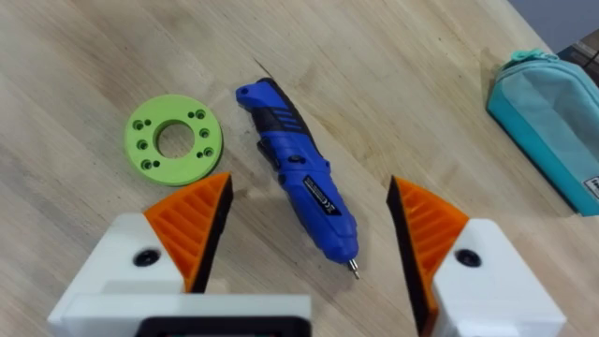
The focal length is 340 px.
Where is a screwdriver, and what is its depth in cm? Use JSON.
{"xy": [299, 178], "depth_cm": 32.3}
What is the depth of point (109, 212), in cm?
32.0
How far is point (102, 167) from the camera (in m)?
0.322
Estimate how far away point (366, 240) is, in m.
0.377
